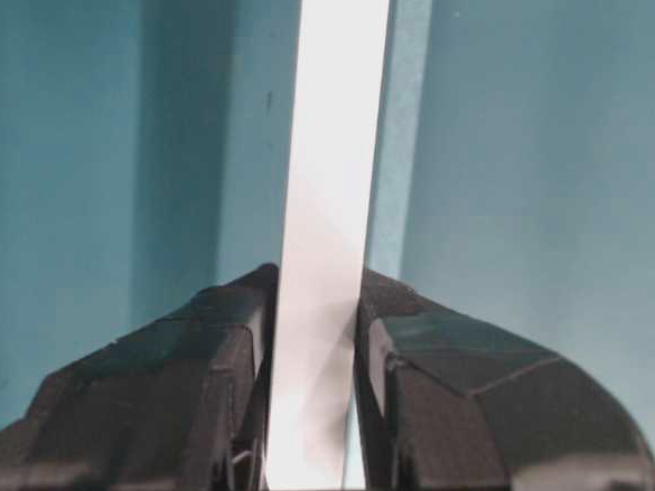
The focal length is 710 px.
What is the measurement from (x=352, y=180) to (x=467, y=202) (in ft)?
0.535

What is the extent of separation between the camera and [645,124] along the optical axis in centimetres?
27.1

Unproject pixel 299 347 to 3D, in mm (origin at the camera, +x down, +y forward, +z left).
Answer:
(18, 128, 5)

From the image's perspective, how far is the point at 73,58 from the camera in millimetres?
254

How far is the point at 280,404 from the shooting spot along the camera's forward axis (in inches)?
5.16

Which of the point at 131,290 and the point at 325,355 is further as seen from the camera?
the point at 131,290

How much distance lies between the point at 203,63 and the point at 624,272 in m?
0.181

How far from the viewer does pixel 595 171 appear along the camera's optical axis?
0.903 ft

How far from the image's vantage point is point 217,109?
0.259m

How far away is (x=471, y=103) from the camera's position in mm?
269

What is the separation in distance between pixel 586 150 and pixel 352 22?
185mm

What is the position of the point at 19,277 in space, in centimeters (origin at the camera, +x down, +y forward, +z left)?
(1.2, 26.9, 11.8)

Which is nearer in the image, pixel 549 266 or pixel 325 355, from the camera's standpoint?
pixel 325 355

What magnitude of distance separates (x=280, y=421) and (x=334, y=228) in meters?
0.038

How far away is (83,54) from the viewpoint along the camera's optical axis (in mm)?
254

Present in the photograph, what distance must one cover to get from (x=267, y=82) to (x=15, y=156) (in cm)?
9.7

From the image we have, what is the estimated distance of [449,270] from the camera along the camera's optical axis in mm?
280

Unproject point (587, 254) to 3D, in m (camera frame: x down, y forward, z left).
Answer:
(0.004, 0.282, -0.102)

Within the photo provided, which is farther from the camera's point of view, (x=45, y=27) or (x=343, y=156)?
(x=45, y=27)

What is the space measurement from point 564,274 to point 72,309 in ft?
0.632

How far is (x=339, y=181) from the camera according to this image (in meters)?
0.121
